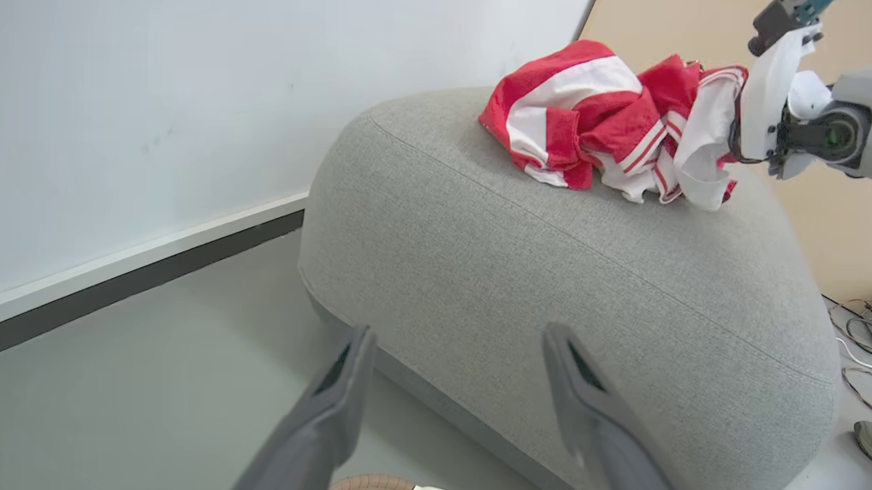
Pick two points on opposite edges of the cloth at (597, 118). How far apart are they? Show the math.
Real span: about 19.7 cm
Edges: (489, 101), (728, 140)
Apparent span = sqrt((728 - 489)^2 + (140 - 101)^2) = 242 px
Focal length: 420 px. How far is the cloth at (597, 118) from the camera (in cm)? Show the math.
Depth = focal length * real span / apparent span = 420 * 19.7 / 242 = 34.2 cm
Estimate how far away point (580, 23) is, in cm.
142.6
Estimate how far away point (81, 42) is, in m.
0.36
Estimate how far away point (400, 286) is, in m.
0.42
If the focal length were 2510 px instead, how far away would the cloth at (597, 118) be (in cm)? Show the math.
Depth = focal length * real span / apparent span = 2510 * 19.7 / 242 = 204.3 cm
